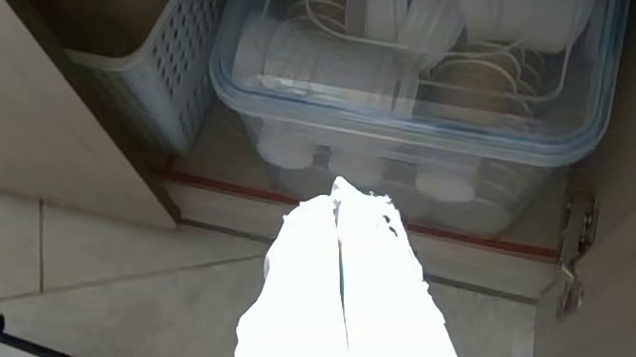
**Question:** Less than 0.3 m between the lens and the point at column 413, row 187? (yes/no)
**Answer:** No

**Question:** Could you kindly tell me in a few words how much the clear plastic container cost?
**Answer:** Can't tell from the photo

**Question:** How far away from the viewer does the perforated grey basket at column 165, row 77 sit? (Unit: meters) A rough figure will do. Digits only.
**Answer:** 0.62

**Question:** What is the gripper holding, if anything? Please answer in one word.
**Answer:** Nothing

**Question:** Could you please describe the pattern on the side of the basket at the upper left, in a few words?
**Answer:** Rows of small holes

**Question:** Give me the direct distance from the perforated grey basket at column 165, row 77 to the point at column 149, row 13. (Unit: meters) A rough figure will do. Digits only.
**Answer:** 0.06

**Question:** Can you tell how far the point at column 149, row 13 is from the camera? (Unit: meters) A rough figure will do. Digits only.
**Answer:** 0.60

